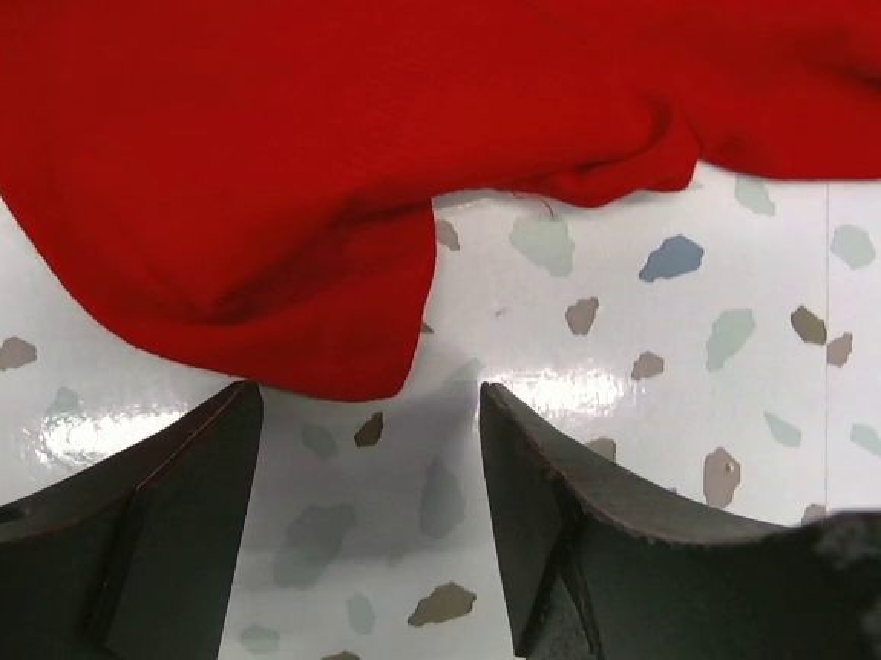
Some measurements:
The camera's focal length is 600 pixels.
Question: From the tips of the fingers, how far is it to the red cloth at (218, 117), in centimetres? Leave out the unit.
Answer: 7.6

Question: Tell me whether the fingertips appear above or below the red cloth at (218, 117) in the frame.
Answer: below

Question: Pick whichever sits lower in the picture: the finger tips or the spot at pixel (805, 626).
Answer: the spot at pixel (805, 626)

